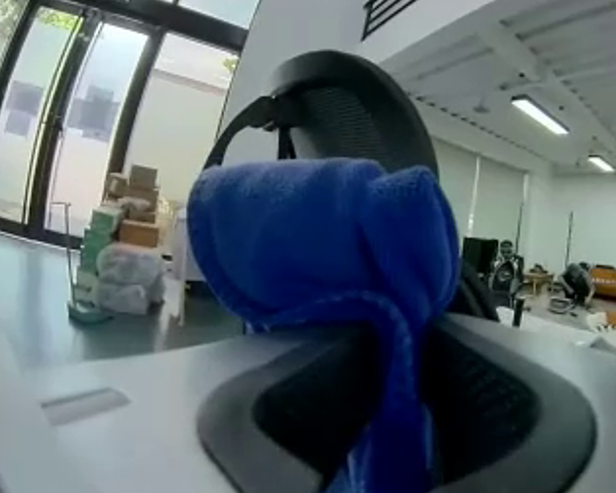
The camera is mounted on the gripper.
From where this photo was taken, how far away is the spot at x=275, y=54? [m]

The camera is 2.904 m from the spot at x=275, y=54.

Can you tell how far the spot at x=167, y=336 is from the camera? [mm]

It's roughly 1961 mm from the lens.

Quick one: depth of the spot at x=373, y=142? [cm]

About 22.5 cm.

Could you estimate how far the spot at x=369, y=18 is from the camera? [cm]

290.4 cm.

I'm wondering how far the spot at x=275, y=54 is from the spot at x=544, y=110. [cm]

Somewhere around 300.9 cm.

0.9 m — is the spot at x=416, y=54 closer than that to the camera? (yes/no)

no

